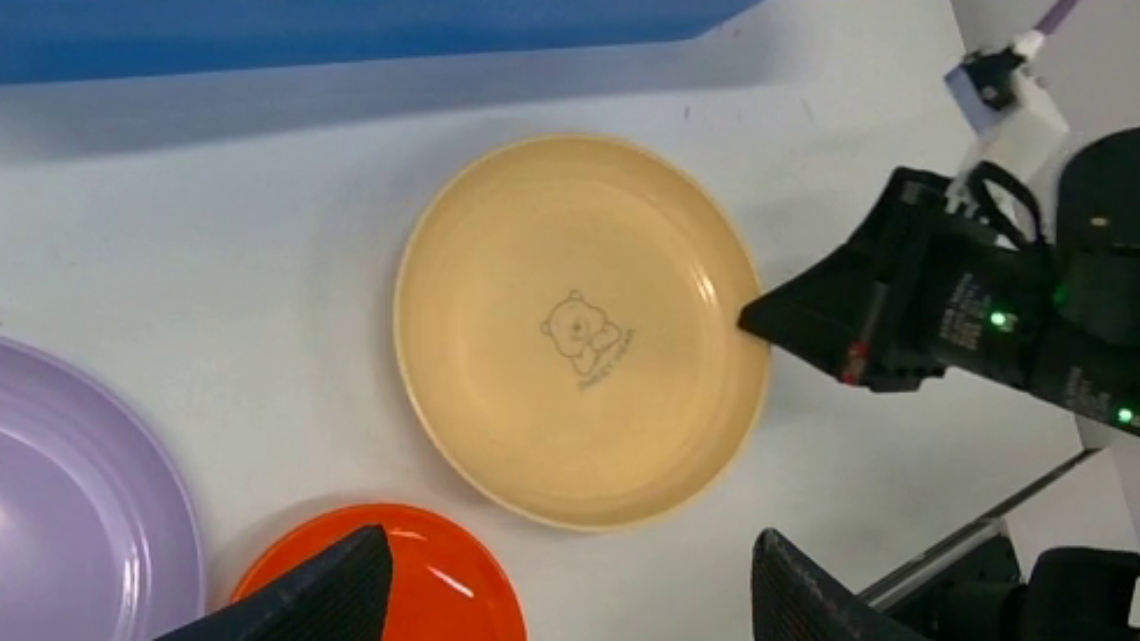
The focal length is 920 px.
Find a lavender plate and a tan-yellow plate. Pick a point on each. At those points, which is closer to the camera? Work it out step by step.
Lavender plate: at (31, 546), depth ~ 35.6 cm
Tan-yellow plate: at (583, 372), depth ~ 48.3 cm
Depths: 35.6 < 48.3
Answer: lavender plate
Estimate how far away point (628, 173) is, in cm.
48.3
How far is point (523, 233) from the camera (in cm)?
46.9
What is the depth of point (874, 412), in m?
0.656
